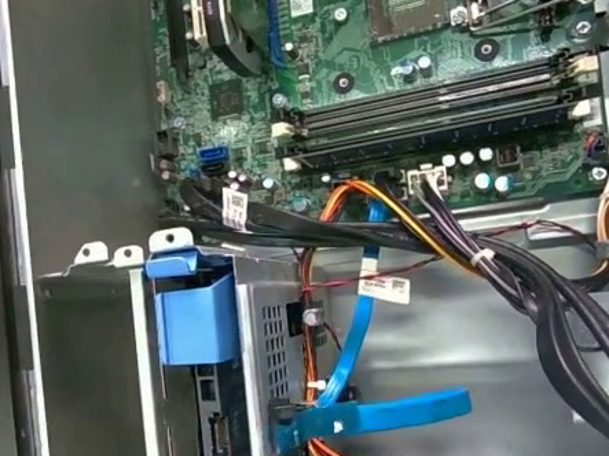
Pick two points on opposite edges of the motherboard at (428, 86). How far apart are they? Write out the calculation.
True size ≈ 24.4 cm
Edge pixels: (157, 86), (601, 86)
Size in pixels = 601 − 157 = 444 px
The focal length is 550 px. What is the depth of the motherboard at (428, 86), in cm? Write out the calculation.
Depth = focal length × true size / size in pixels = 550 × 24.4 / 444 = 30.2 cm
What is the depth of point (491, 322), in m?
0.30
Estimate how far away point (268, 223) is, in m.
0.26
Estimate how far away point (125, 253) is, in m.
0.20
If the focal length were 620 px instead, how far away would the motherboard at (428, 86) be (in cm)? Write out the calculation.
Depth = focal length × true size / size in pixels = 620 × 24.4 / 444 = 34.1 cm
